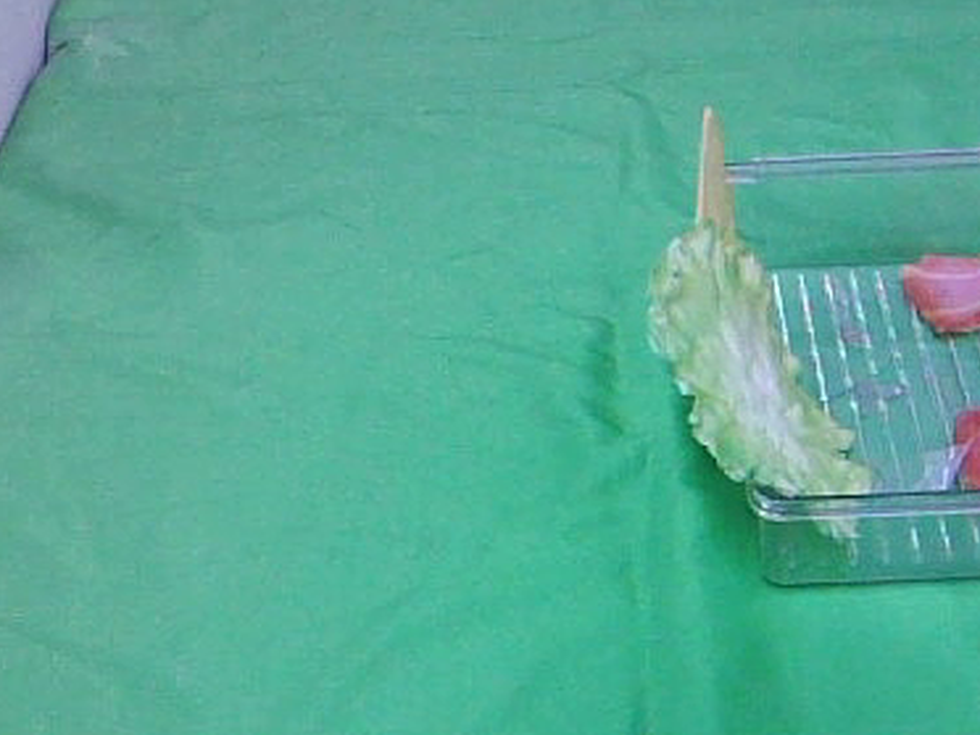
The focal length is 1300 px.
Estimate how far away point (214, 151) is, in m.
0.63
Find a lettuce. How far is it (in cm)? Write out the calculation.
Pixel: (762, 430)
Edge pixels: (670, 242), (805, 492)
Size in the image = √((805 − 670)² + (492 − 242)²) = 284 px
Physical size ≈ 9.5 cm
Depth = focal length × physical size / size in the image = 1300 × 9.5 / 284 = 43.5 cm
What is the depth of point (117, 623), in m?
0.44
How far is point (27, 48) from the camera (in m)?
0.70
